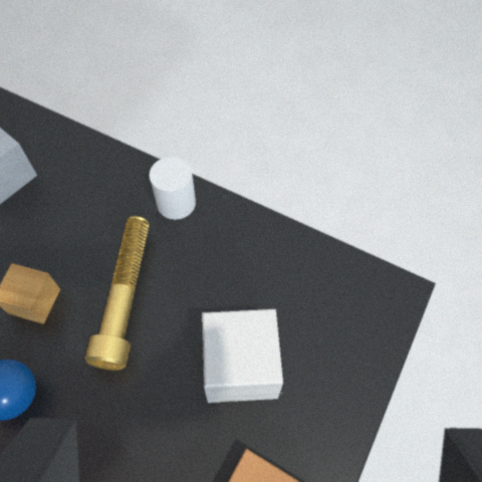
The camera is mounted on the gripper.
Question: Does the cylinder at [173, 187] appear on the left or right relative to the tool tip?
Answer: left

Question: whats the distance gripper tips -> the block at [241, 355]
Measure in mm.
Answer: 246

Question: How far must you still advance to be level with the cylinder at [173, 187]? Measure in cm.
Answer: 33.3

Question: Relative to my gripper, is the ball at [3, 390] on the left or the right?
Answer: left

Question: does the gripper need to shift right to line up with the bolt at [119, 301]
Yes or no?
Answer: No.

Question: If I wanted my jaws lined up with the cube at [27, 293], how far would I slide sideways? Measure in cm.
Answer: left: 17.1

